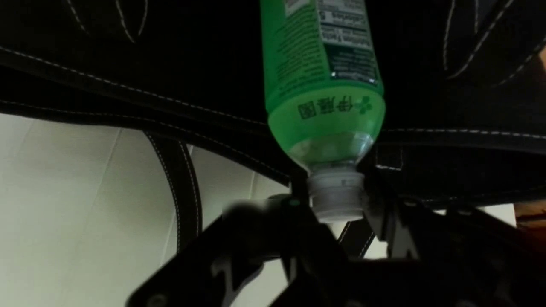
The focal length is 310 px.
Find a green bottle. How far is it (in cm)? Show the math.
Position in the image: (326, 97)
Edges: (267, 112), (385, 105)
Apparent size = √((385 − 267)² + (112 − 105)²) = 118 px
Physical size ≈ 5.9 cm
Distance = focal length × physical size ÷ apparent size = 310 × 5.9 ÷ 118 = 15.5 cm
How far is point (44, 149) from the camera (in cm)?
31.4
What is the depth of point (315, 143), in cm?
15.2
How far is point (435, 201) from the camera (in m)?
0.268
